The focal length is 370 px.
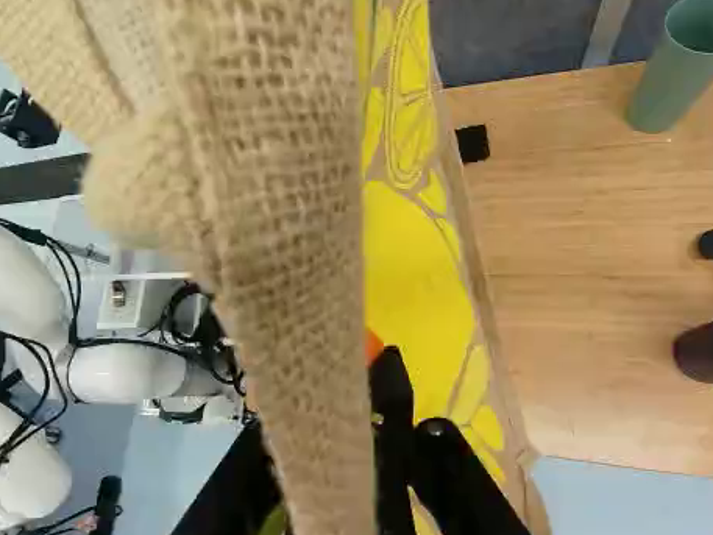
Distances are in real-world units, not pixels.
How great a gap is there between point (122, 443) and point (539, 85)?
1.905 metres

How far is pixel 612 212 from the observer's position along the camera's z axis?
554 mm

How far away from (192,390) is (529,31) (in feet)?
3.190

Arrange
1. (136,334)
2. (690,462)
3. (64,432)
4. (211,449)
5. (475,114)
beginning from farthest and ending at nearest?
(64,432) → (211,449) → (136,334) → (475,114) → (690,462)

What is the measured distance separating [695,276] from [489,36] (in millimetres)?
473

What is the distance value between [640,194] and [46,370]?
92.8 centimetres

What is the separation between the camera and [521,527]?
0.094 m

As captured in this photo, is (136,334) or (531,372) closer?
(531,372)

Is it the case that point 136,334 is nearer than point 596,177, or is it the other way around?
point 596,177

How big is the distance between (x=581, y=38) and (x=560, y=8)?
74 mm

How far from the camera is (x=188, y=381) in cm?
84.4

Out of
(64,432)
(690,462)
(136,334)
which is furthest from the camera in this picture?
(64,432)

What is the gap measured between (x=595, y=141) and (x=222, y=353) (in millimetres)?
876

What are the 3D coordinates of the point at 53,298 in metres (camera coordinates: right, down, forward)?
(-0.488, 0.051, 0.585)

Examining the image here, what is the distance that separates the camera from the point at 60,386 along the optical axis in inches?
21.27

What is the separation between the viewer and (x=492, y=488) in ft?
0.343

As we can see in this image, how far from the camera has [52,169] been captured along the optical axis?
190.8cm

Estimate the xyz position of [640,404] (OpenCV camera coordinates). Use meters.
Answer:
(0.365, 0.177, 0.482)

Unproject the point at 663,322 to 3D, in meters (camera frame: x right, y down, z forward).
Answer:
(0.408, 0.073, 0.499)

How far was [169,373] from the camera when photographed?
0.754 meters

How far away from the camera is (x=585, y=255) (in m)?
0.549

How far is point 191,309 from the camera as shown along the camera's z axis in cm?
99.6

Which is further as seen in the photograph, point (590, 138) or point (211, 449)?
point (211, 449)
